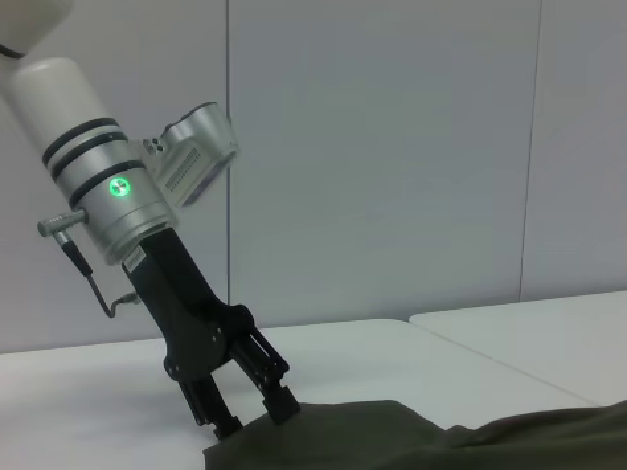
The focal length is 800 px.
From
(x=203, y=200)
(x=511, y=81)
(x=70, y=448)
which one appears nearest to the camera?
(x=70, y=448)

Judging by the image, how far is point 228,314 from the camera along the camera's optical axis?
53.9 cm

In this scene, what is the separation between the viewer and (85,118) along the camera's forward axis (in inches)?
21.09

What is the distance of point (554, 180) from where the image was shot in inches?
40.84

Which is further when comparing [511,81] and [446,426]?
[511,81]

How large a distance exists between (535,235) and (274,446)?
600mm

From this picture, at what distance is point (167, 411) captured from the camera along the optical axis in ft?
2.06

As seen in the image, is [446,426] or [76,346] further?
[76,346]

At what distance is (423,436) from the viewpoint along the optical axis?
56.9 cm

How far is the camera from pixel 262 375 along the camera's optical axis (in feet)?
1.77

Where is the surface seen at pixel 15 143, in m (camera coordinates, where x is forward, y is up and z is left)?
(0.748, 0.085, 0.279)

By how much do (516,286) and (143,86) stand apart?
53.8cm

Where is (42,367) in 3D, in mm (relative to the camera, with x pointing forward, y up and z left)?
(728, -121, 248)

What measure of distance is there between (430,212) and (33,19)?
1.844ft

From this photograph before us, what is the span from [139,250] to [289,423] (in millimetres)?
167

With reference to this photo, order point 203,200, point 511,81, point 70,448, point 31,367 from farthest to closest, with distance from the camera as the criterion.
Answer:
point 511,81, point 203,200, point 31,367, point 70,448

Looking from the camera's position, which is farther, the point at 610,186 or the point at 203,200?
the point at 610,186

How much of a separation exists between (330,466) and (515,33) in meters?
0.65

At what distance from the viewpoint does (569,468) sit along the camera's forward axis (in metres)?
0.52

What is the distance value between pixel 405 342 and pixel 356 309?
117 mm

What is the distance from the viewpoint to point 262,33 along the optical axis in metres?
0.84

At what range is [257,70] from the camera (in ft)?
2.77

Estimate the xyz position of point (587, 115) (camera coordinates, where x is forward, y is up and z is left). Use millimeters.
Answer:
(1041, 151, -348)
